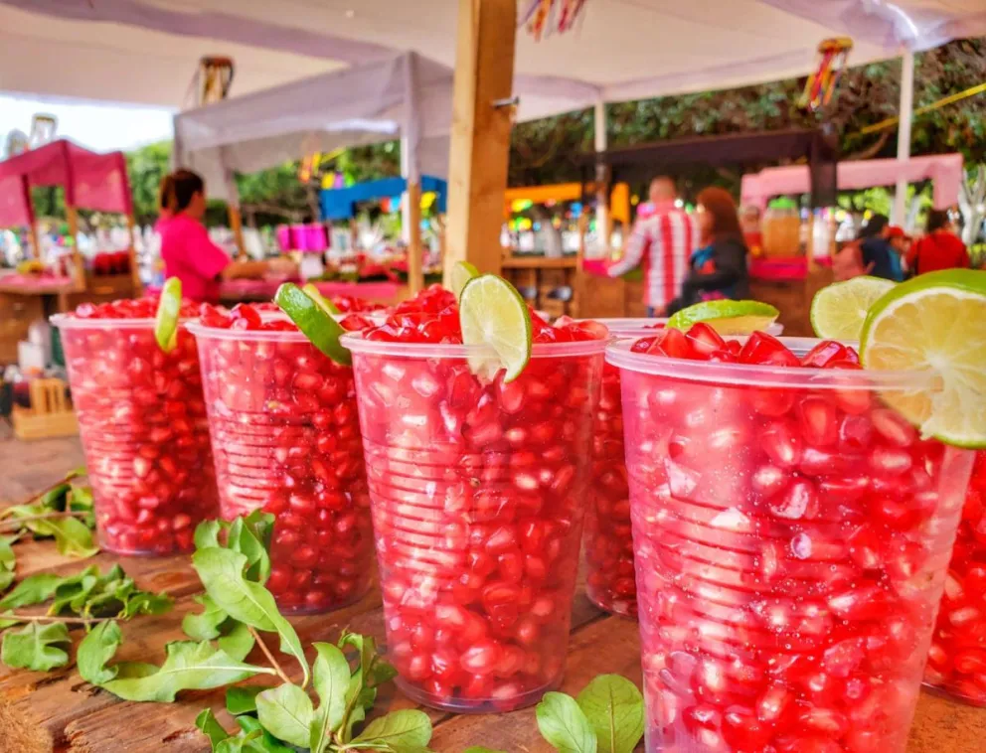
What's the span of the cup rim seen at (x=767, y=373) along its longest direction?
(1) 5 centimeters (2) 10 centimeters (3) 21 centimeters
2
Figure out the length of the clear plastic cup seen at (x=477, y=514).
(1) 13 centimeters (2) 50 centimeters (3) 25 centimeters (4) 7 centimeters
1
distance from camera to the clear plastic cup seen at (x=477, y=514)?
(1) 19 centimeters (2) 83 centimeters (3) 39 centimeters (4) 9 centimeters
3
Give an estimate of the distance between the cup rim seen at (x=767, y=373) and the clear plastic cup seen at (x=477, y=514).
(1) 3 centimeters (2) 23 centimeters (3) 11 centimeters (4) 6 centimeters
3
